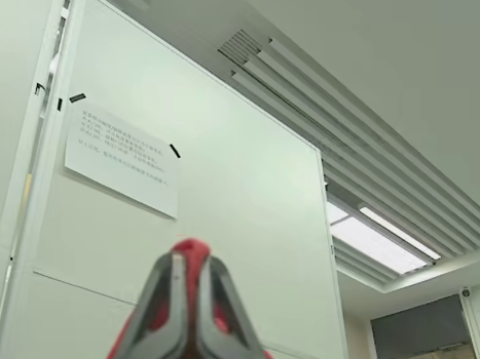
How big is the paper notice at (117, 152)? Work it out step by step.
Actual size ≈ 29.2 cm
Edge pixels: (68, 128), (177, 183)
Size in the image = √((177 − 68)² + (183 − 128)²) = 122 px
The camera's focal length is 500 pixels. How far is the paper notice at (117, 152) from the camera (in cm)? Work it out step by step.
Distance = focal length × actual size ÷ size in the image = 500 × 29.2 ÷ 122 = 119.7 cm
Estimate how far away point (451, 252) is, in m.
3.39
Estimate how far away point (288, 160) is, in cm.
156.6
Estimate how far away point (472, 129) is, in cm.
249.7
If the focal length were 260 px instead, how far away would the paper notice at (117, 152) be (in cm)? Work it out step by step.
Distance = focal length × actual size ÷ size in the image = 260 × 29.2 ÷ 122 = 62.2 cm
